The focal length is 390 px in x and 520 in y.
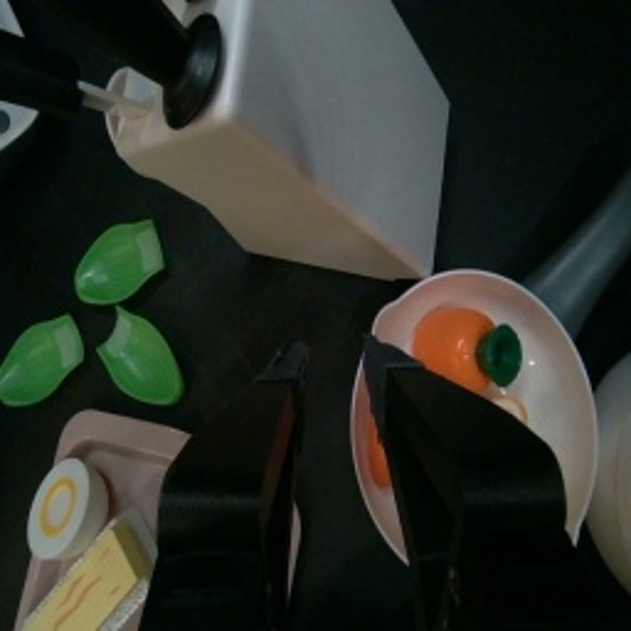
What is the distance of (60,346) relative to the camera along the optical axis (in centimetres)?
30.2

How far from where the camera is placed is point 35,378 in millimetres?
303

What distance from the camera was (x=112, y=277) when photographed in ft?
0.98
